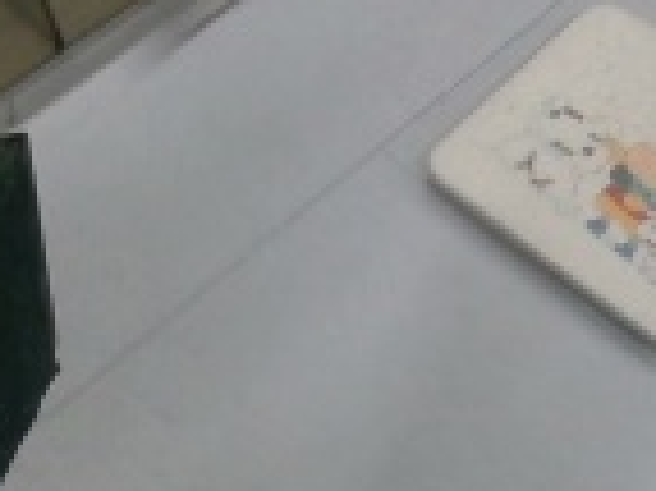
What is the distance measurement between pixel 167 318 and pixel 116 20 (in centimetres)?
7.4

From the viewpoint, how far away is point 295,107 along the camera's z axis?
7.92 inches

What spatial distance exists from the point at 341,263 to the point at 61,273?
52 millimetres

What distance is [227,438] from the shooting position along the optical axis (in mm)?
165

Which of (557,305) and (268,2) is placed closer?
(557,305)

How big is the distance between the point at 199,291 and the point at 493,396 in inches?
2.19

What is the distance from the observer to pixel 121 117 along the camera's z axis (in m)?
0.203

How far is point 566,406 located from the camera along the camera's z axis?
0.540ft

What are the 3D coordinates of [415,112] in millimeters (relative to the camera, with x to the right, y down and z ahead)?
(17, -26, 199)

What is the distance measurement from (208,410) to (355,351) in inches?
1.07

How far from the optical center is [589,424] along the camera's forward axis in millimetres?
162

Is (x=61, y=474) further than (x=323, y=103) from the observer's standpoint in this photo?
No

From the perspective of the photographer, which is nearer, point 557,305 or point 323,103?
point 557,305

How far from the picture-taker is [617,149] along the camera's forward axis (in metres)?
0.186

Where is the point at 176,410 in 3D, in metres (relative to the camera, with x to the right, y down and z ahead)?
(-0.026, 0.028, 0.168)

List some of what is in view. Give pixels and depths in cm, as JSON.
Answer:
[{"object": "small white card", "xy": [630, 172], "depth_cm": 18.3}]

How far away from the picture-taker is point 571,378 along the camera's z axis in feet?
0.548

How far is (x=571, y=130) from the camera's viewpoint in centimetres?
18.9
